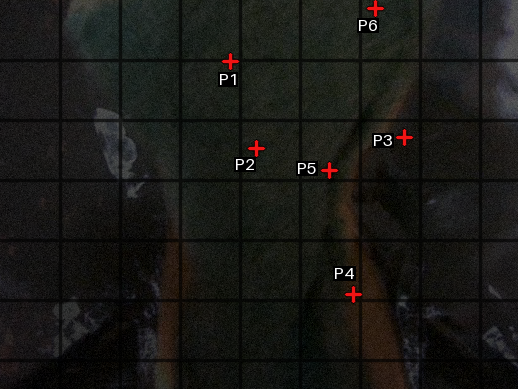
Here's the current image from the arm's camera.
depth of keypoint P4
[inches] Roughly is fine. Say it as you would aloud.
Four inches.

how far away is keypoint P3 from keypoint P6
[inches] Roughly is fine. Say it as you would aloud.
One inch.

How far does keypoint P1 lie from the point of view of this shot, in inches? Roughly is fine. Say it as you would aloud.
Three inches.

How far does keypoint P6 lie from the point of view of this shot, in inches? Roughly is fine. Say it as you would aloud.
Three inches.

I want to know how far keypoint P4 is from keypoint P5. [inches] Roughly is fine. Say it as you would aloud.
One inch.

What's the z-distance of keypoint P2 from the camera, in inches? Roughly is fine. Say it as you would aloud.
Three inches.

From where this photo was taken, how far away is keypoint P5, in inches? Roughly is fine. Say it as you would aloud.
Three inches.

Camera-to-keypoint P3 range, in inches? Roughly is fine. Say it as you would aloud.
Three inches.

